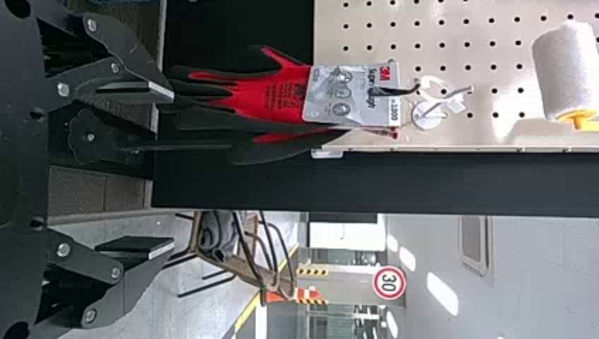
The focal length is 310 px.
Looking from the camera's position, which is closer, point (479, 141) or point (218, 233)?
point (479, 141)

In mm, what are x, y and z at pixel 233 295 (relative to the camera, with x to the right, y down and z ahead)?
(-670, 1216, 2905)

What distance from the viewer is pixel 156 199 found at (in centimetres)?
48.5

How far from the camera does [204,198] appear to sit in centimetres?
47.1

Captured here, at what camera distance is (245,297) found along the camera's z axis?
3176 millimetres

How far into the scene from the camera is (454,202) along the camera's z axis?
409 mm

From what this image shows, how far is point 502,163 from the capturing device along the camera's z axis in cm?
40.1

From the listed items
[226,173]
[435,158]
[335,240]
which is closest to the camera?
[435,158]

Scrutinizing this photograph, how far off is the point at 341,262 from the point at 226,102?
12.521ft

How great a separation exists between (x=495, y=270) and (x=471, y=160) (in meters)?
3.036

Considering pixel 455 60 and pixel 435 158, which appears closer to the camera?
pixel 455 60

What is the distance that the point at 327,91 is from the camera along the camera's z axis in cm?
28.9

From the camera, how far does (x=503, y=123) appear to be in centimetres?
35.6

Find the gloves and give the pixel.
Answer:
(269,96)

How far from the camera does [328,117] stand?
27.3 centimetres

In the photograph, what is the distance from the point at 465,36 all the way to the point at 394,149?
0.161 metres

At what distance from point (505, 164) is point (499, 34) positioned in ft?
0.534

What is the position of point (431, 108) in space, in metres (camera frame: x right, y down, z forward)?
(0.141, -0.067, 0.340)
